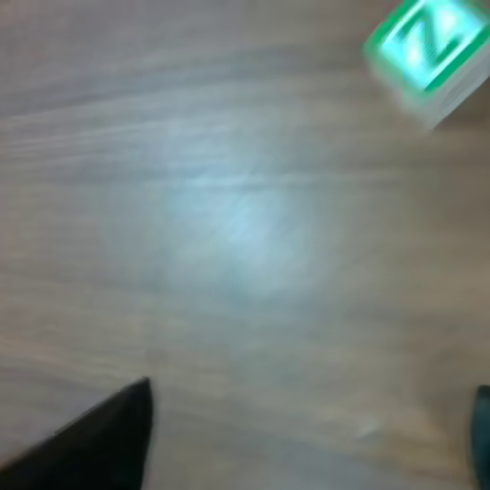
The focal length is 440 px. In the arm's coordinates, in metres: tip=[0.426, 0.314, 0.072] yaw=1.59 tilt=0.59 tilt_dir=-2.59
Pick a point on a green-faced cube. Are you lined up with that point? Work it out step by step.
Green-faced cube: pixel (432, 48)
Going straight down, the gripper lands at: (378, 349)
Gap right in the picture ≈ 0.024 m
Gap up in the picture ≈ 0.100 m
Picture right, in the arm's axes = (cos(yaw), sin(yaw)) = (cos(1.59), sin(1.59)) = (-0.019, 1.000)
Picture up, in the arm's axes = (-sin(yaw), cos(yaw)) = (-1.000, -0.019)
Move = gap right · picture right + gap up · picture up = 0.024 · (-0.019, 1.000) + 0.100 · (-1.000, -0.019) = (-0.100, 0.022) m
Goal = tip + move = (0.426, 0.314) + (-0.100, 0.022) = (0.326, 0.336) m
Length of the move = √((-0.100)² + 0.022²) = 0.102 m
Lined up (within 0.02 m)? 0.102 ≥ 0.02, so no
